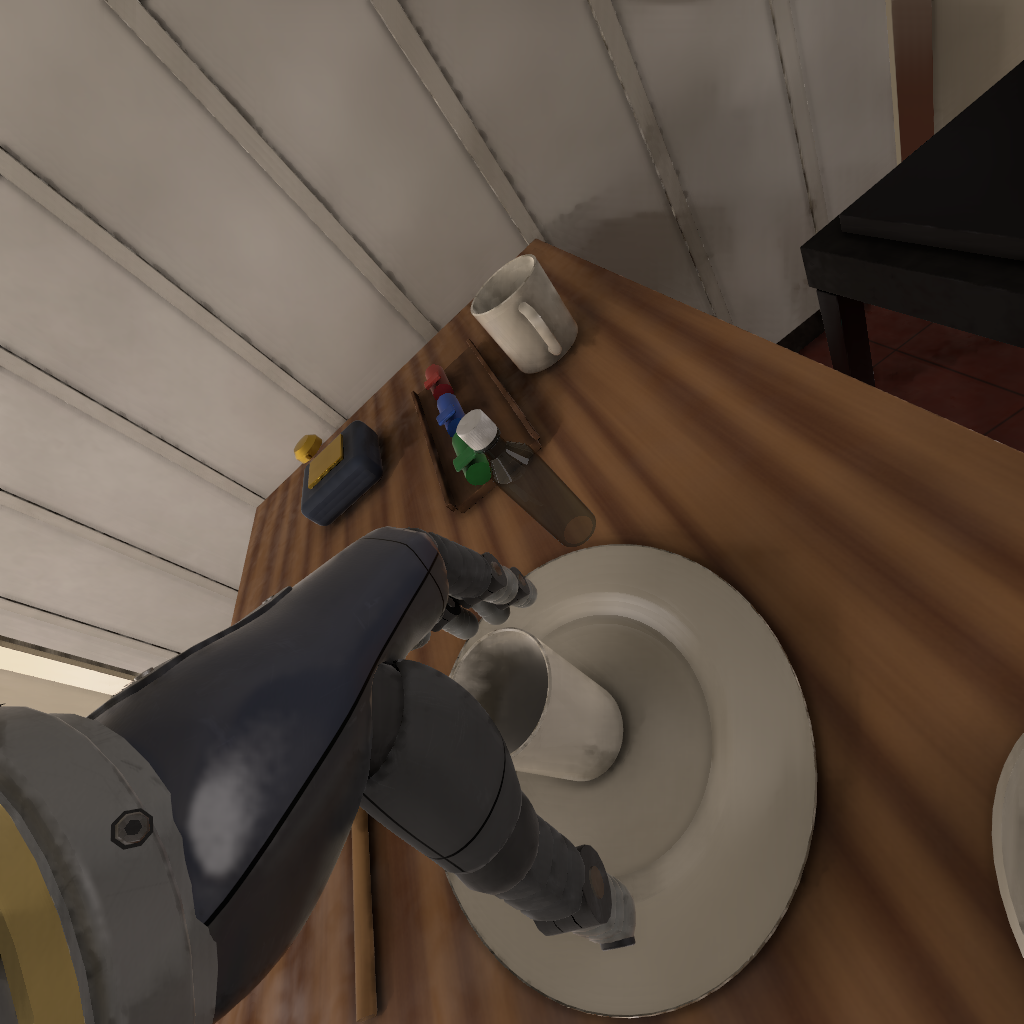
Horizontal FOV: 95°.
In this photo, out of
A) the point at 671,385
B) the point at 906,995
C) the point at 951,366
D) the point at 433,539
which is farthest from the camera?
the point at 951,366

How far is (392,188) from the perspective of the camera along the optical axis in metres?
0.755

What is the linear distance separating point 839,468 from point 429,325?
78.1 cm

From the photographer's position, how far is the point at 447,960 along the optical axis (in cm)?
26.8

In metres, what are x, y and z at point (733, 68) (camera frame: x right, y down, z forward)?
(0.378, -0.757, 0.792)

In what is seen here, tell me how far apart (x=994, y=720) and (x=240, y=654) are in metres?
0.275

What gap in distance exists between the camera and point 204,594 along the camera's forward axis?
111.2 centimetres

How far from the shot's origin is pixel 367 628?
96 millimetres

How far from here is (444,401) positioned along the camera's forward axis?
1.886 feet

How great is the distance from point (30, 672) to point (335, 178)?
4.590ft

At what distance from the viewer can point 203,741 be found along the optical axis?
63mm

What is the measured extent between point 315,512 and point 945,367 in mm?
1340

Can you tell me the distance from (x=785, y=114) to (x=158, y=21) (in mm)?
997

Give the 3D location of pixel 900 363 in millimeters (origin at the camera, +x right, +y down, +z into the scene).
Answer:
(922, -353, 1102)

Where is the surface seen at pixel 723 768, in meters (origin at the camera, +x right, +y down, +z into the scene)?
(0.104, 0.126, 0.228)

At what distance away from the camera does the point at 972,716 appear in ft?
0.639

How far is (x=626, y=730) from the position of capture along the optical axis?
27.1 centimetres

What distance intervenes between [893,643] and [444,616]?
0.215m

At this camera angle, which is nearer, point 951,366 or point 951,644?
point 951,644

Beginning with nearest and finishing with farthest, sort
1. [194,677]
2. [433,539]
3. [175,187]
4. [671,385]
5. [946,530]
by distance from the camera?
[194,677] → [433,539] → [946,530] → [671,385] → [175,187]

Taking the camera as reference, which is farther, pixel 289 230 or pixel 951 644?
pixel 289 230

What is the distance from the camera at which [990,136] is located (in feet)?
2.011

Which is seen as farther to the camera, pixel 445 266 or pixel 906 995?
pixel 445 266
